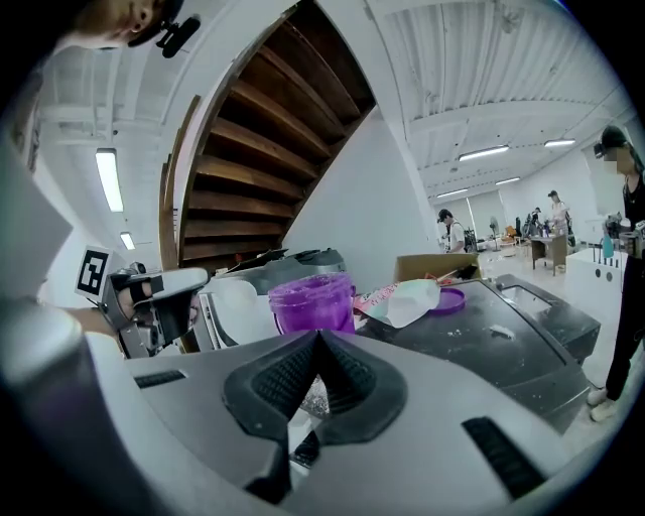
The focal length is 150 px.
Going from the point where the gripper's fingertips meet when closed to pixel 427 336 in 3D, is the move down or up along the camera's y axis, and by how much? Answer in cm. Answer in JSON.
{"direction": "down", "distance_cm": 11.6}

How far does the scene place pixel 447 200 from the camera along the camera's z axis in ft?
12.25

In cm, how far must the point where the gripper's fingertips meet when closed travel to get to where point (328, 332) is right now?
1.1

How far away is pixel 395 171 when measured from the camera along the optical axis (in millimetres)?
1295

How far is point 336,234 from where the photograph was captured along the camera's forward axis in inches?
64.87

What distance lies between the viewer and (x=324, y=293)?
0.763ft

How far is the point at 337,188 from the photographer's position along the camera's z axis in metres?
1.57

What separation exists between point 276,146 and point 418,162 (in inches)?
126.24

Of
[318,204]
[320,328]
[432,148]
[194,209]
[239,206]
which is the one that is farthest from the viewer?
[432,148]

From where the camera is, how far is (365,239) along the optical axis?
4.951 feet

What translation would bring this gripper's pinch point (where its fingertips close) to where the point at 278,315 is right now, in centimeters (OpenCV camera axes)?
(-7.3, 5.4, 14.6)

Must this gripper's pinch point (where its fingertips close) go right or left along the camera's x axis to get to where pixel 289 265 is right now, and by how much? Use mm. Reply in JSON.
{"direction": "left", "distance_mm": 159}

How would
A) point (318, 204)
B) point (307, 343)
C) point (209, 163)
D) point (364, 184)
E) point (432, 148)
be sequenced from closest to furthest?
point (307, 343) < point (209, 163) < point (364, 184) < point (318, 204) < point (432, 148)

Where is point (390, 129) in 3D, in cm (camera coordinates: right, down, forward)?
(69.1, -131.4, 123.5)

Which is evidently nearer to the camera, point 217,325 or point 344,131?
point 217,325

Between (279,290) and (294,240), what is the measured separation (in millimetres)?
1645

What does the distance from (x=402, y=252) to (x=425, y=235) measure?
0.897 feet

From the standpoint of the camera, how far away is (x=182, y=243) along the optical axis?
3.260ft

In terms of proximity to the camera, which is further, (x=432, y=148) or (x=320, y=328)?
(x=432, y=148)

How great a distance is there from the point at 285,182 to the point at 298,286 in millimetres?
1455

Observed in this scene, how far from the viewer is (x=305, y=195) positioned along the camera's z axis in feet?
5.72

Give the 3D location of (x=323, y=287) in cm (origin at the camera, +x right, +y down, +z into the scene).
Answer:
(-0.2, 5.1, 23.5)

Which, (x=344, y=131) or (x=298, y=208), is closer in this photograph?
(x=344, y=131)

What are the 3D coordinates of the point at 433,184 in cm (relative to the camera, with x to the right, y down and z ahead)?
(310.0, -200.0, 351.2)

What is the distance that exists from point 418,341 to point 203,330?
2.851 ft

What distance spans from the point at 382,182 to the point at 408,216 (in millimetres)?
415

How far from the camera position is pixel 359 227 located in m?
1.52
